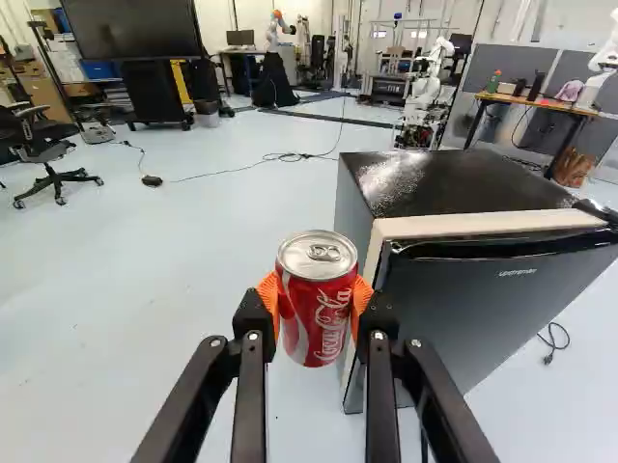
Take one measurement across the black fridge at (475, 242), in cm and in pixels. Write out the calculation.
Physical size ≈ 56.5 cm
Edges: (390, 152), (549, 320)
Size in the image = √((549 − 390)² + (320 − 152)²) = 231 px
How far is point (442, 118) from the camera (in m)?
2.808
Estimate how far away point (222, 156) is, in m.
2.807
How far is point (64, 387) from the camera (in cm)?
84.1
